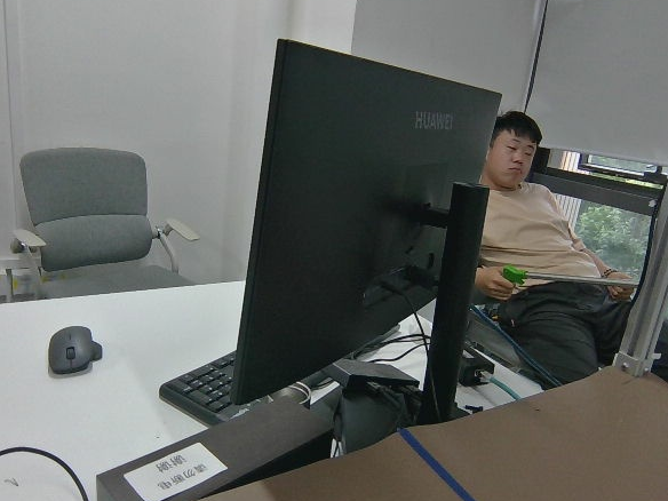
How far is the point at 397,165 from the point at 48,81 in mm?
1819

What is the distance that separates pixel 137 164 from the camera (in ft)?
6.74

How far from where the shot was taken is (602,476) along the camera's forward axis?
490mm

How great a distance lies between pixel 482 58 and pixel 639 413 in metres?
1.78

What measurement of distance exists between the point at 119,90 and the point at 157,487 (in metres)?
1.91

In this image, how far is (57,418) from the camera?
644 mm

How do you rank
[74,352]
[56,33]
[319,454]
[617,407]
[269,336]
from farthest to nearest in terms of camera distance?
[56,33] → [74,352] → [617,407] → [319,454] → [269,336]

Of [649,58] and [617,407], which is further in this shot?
[649,58]

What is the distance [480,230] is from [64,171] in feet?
5.62

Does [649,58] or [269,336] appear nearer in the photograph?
[269,336]

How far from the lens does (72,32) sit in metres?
1.91

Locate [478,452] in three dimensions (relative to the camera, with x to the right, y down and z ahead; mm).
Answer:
(138, 193, 504)

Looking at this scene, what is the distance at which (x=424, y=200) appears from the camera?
25.16 inches

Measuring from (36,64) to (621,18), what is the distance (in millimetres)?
2129

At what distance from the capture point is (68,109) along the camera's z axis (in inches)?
77.61

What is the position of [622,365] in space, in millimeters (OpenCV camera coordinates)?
(380, 151, 696)

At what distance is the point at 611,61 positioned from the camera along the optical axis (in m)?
2.00

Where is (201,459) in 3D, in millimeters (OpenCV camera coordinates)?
(-127, 200, 504)

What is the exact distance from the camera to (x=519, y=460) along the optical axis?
1.640ft

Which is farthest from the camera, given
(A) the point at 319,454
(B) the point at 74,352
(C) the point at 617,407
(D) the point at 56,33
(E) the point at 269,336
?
(D) the point at 56,33

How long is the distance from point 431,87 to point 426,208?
137 mm

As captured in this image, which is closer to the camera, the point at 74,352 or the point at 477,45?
the point at 74,352

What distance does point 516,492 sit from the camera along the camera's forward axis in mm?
456
